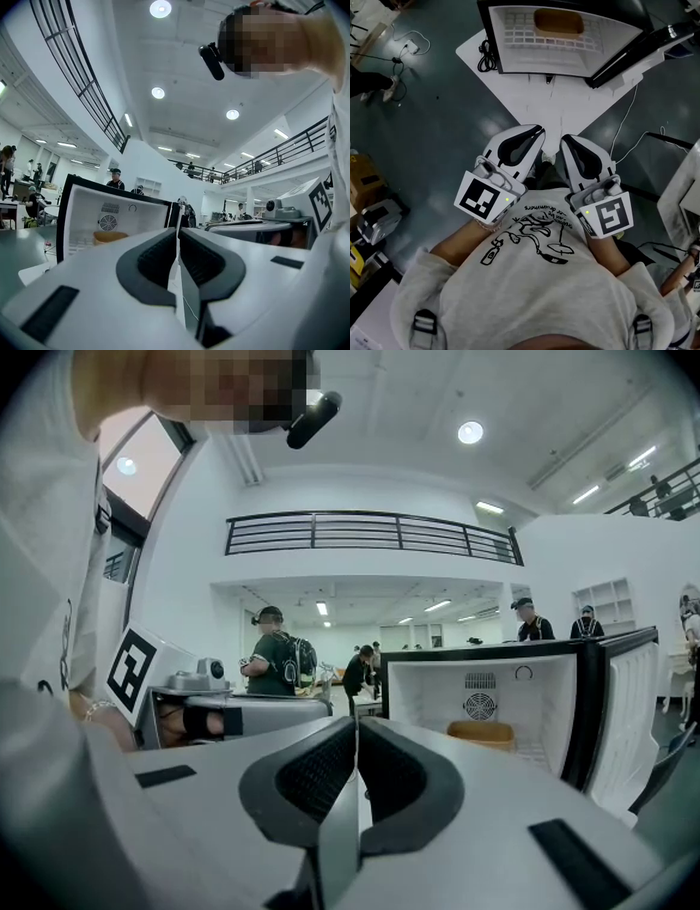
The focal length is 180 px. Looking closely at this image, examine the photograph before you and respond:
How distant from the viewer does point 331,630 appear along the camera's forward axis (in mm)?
5111

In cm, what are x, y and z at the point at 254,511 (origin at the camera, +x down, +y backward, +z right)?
(-227.2, -289.3, -184.2)

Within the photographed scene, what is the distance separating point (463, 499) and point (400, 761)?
501.9 cm

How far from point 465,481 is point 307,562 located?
3.878m

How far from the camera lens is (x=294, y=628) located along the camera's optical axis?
507.7cm

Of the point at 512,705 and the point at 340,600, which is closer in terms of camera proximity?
the point at 512,705

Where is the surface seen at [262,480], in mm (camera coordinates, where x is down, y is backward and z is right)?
(-3130, -2953, -1845)

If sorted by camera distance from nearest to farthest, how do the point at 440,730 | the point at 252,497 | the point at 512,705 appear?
the point at 512,705
the point at 440,730
the point at 252,497

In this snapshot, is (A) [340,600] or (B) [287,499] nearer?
(B) [287,499]

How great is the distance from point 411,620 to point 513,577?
9.068 ft

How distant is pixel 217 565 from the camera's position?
2.654 meters

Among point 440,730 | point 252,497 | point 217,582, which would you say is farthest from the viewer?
point 252,497

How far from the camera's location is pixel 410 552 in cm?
279.9

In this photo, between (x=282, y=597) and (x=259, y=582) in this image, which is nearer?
(x=259, y=582)

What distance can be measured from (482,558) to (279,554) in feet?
12.117

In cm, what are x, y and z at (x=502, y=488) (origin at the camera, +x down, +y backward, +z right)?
(-333.3, -277.8, 350.6)

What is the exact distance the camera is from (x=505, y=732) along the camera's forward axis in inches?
13.74

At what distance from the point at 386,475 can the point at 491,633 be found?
15.221 ft

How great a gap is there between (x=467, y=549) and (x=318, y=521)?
9.552 feet

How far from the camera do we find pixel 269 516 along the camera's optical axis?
285.0cm

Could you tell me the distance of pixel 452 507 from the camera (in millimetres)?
3109

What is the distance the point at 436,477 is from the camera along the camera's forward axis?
115.84 inches

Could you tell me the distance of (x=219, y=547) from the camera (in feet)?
8.819
